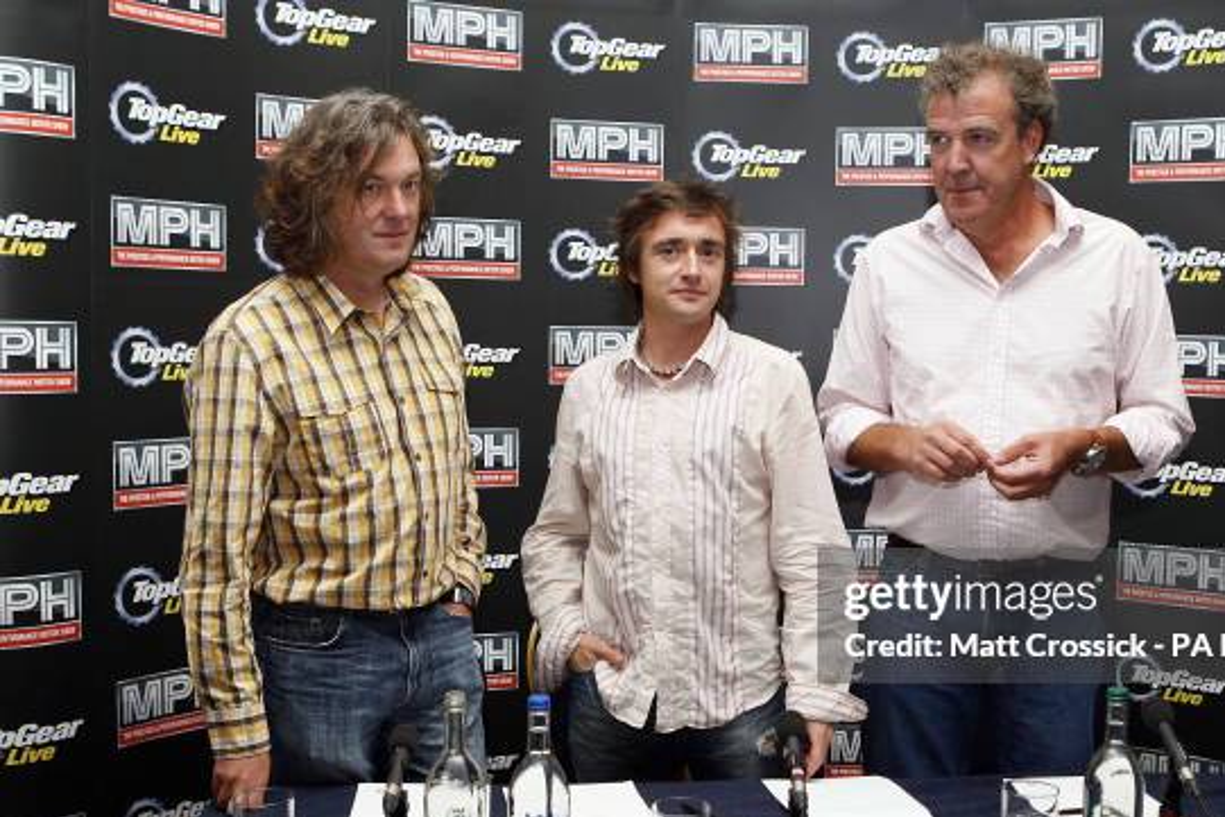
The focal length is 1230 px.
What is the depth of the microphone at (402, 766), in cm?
168.5
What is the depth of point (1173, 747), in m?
1.761
